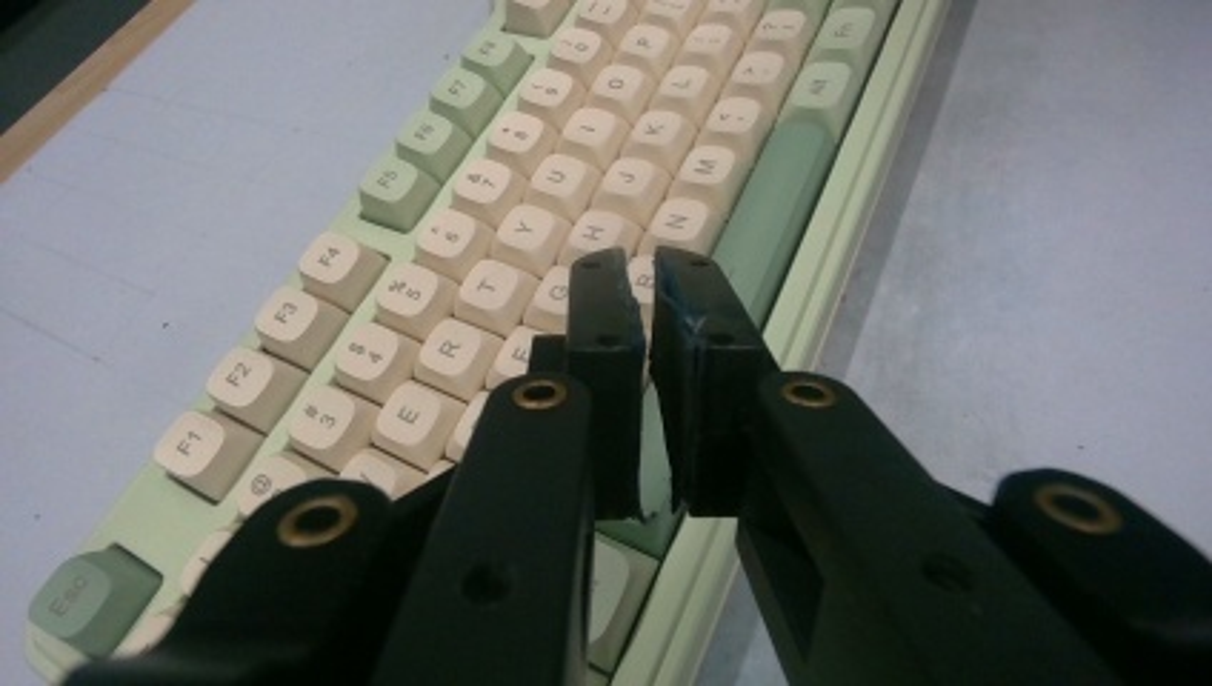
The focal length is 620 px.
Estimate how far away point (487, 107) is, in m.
0.191
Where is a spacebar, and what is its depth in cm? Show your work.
Position in the image: (756, 250)
Edge pixels: (739, 202), (802, 229)
Apparent size = √((802 − 739)² + (229 − 202)²) = 69 px
Physical size ≈ 1.7 cm
Depth = focal length × physical size ÷ apparent size = 620 × 1.7 ÷ 69 = 15.3 cm
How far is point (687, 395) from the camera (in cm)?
8.6
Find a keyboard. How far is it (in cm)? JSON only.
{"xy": [638, 124], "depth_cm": 17.6}
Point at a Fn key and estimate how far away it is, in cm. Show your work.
Position in the image: (95, 595)
Edge pixels: (59, 572), (131, 624)
Apparent size = √((131 − 59)² + (624 − 572)²) = 89 px
Physical size ≈ 1.9 cm
Depth = focal length × physical size ÷ apparent size = 620 × 1.9 ÷ 89 = 13.2 cm
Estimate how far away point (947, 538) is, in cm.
5.5
